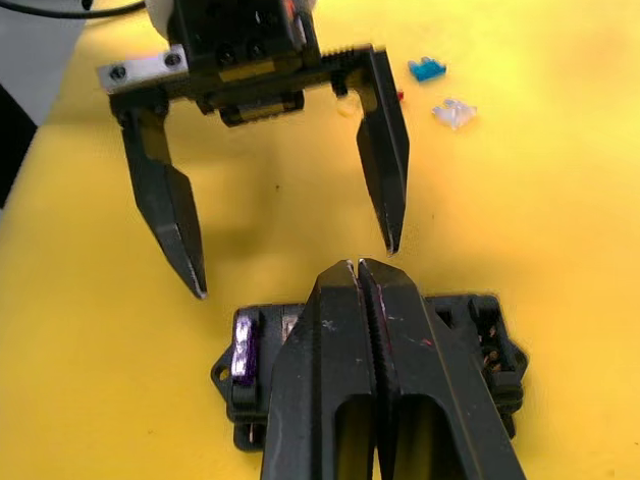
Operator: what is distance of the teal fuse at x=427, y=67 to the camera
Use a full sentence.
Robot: From where the picture was taken, the teal fuse at x=427, y=67 is about 0.241 meters away.
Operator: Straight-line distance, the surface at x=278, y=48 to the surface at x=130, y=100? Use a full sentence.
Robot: The real-world distance between the surface at x=278, y=48 and the surface at x=130, y=100 is approximately 0.060 meters.
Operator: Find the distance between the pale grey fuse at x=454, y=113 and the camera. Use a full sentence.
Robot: The camera depth at the pale grey fuse at x=454, y=113 is 0.221 meters.
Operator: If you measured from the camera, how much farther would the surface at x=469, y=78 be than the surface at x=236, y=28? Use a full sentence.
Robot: The depth offset of the surface at x=469, y=78 relative to the surface at x=236, y=28 is 0.116 meters.
